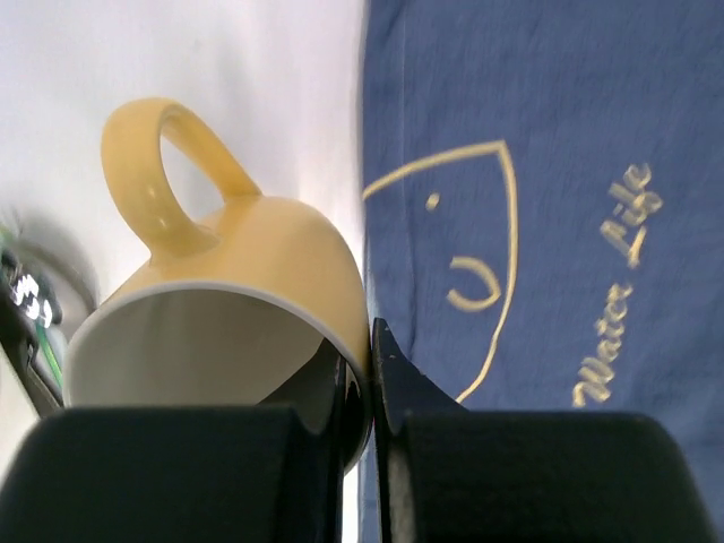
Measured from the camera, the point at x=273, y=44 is 23.0 cm away.
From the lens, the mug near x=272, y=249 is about 12.6 cm away.
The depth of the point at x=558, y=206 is 25.9 cm.
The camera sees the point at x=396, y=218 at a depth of 25.5 cm.
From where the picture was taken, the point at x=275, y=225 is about 14.6 cm away.
